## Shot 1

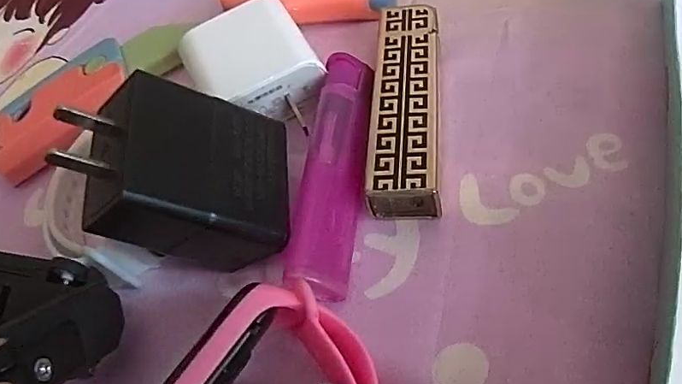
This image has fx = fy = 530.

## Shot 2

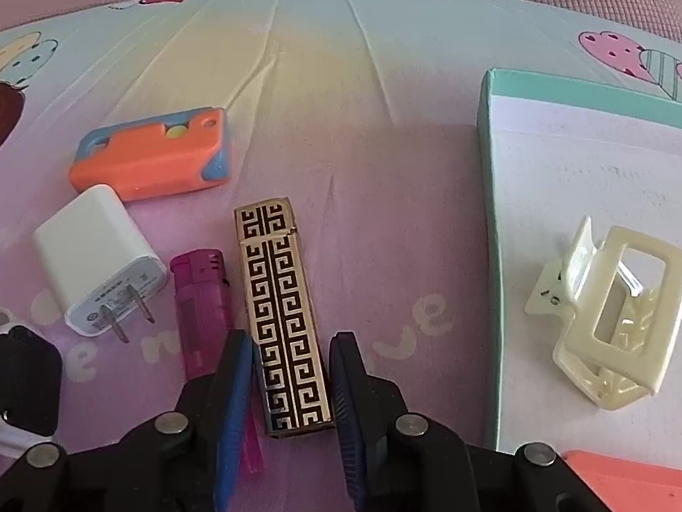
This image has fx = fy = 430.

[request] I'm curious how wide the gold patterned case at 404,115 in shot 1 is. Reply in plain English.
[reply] Width-wise, the gold patterned case at 404,115 in shot 1 comes in at 0.020 m.
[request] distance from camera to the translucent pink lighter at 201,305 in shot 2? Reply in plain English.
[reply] The distance between the lens and the translucent pink lighter at 201,305 in shot 2 is 0.138 m.
